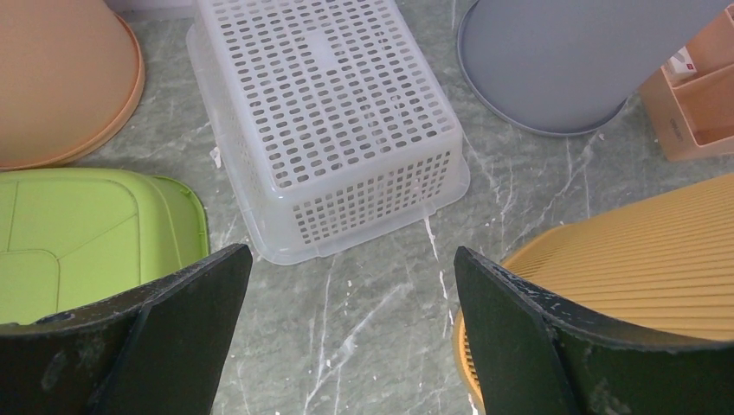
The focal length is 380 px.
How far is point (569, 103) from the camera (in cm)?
43.9
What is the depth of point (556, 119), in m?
0.467
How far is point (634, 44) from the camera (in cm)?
34.6
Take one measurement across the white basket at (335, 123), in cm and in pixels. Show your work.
True size ≈ 25.4 cm
Opposite edges: (217, 144), (429, 67)
Size in the image = sqrt((429 - 217)^2 + (144 - 67)^2) = 226 px
